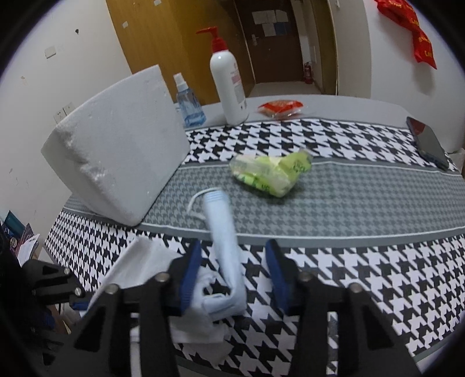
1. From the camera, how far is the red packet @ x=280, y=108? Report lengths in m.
Roughly 0.287 meters.
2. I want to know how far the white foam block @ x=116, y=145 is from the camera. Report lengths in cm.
Roughly 16.0 centimeters.
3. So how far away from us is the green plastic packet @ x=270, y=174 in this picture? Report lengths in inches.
Roughly 6.6 inches.
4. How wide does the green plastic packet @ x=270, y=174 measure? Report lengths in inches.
Roughly 1.6 inches.
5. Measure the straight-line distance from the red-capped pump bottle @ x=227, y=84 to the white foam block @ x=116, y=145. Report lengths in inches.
Roughly 8.1 inches.
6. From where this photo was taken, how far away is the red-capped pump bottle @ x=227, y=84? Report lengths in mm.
Roughly 259 millimeters.
